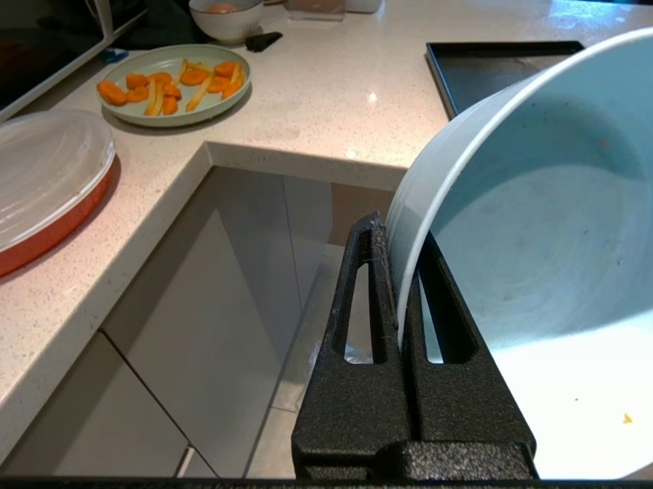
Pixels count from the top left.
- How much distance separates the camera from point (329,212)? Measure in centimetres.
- Point (329,212) sits about 132.0 cm away.
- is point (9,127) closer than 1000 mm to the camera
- Yes
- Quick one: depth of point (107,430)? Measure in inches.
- About 18.7 in from the camera.
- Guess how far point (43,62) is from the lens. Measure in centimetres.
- Roughly 56.6 cm from the viewpoint.
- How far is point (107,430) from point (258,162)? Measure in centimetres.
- Straight line: 34.0 cm.
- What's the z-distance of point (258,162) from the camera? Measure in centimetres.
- It's 54.5 cm away.
